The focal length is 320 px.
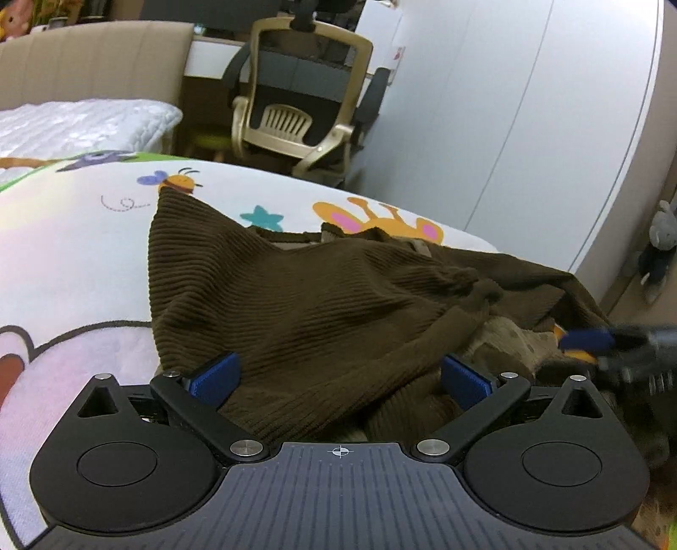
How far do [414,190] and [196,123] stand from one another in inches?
42.46

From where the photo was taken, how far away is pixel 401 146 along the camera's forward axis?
127.5 centimetres

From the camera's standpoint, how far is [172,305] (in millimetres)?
143

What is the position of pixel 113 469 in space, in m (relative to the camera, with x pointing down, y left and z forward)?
(0.040, 0.048, 0.045)

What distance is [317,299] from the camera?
0.196 metres

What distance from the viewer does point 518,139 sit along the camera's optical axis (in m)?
0.764

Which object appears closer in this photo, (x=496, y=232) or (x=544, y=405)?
(x=544, y=405)

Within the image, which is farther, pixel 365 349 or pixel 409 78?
pixel 409 78

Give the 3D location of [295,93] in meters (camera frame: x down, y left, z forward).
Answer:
(-0.750, 0.179, 1.106)

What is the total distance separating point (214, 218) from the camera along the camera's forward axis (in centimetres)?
18.1

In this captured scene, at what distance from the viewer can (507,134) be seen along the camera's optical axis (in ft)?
2.627

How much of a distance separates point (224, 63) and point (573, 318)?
4.495 ft

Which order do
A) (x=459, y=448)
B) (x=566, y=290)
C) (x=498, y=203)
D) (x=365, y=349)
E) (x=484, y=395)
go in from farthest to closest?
1. (x=498, y=203)
2. (x=566, y=290)
3. (x=365, y=349)
4. (x=484, y=395)
5. (x=459, y=448)

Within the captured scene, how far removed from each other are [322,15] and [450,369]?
2.019 metres

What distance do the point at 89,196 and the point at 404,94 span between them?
53.56 inches

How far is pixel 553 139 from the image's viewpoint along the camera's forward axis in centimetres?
66.0

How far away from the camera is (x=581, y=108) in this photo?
1.833 ft

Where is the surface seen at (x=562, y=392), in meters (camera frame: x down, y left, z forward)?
(0.034, -0.067, 0.074)

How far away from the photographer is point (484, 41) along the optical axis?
2.632ft

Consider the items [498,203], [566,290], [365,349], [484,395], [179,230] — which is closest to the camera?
[484,395]

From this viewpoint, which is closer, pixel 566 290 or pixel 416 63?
pixel 566 290

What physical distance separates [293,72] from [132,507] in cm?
142.1

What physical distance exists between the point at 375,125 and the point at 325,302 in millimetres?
1485
